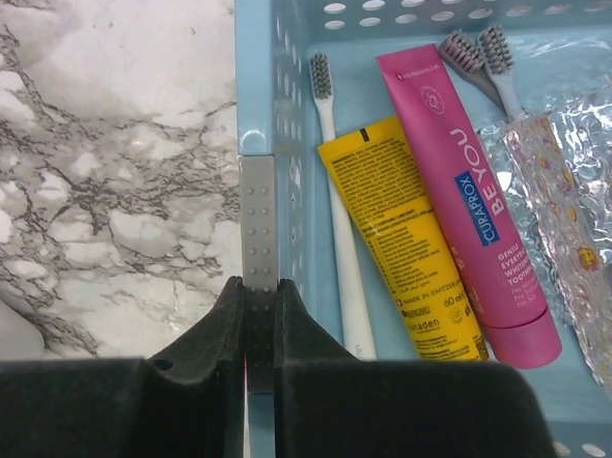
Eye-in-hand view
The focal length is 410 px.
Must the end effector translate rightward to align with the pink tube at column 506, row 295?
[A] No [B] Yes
B
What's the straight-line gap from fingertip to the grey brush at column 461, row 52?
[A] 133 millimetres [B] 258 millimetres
A
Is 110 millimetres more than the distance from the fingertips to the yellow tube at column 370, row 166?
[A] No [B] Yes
B
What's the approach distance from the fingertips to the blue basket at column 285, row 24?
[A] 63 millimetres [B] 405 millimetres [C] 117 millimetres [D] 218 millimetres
A
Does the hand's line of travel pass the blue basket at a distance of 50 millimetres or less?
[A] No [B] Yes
A
